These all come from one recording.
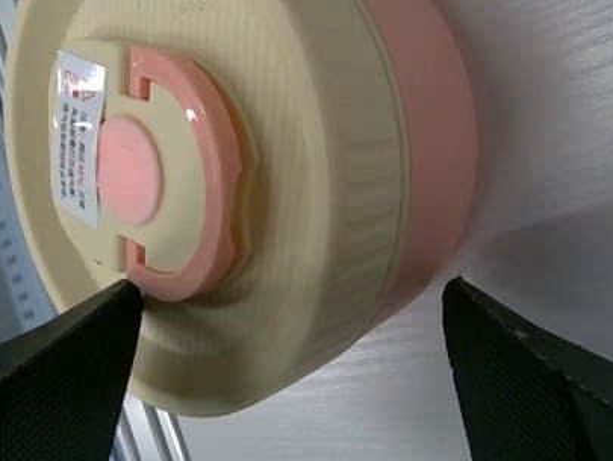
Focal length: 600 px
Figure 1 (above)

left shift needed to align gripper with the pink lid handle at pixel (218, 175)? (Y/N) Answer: Y
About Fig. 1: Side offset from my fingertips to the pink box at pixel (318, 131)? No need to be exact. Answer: Roughly 6 mm right.
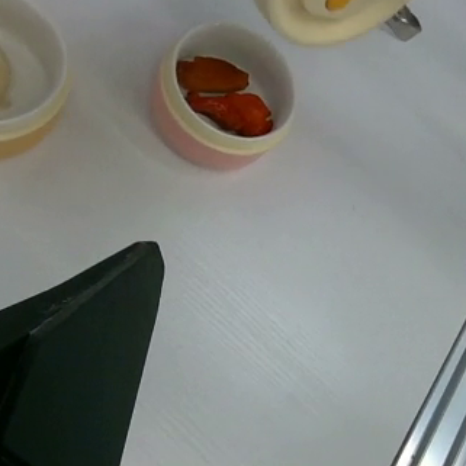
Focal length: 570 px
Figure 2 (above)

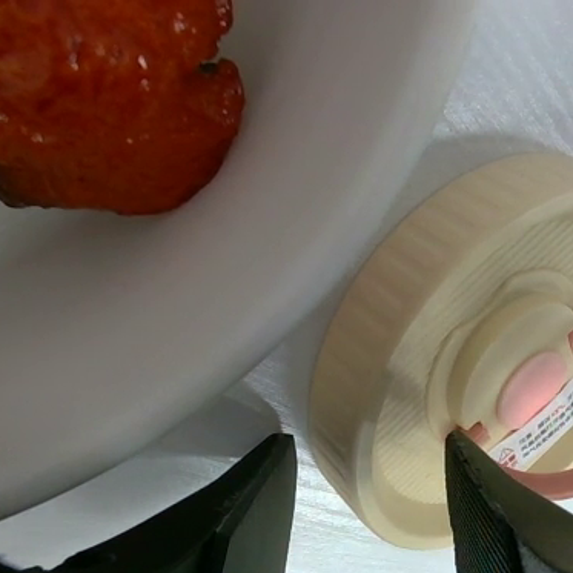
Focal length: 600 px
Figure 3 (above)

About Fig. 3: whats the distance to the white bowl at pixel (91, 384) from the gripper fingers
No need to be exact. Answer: About 90 mm.
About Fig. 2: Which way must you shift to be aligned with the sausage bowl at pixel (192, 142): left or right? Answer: From what I can see, left.
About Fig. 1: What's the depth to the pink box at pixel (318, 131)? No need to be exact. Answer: About 98 mm.
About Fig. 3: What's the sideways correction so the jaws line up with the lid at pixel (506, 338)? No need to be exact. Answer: 34 mm right, approximately.
